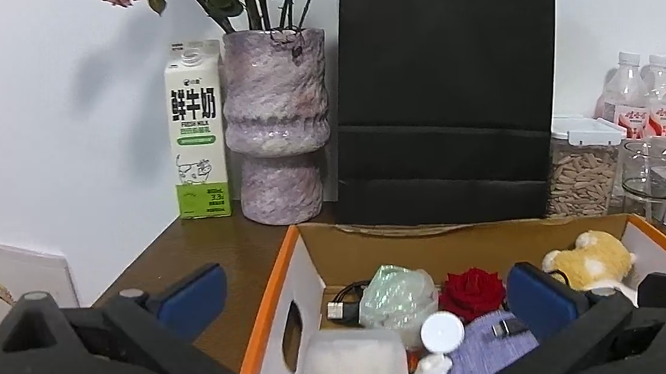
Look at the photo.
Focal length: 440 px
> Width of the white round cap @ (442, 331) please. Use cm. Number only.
3.0
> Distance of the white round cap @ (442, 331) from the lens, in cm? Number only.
28.3
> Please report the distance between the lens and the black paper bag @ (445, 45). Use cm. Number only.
48.9
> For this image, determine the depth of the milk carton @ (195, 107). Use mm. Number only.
532
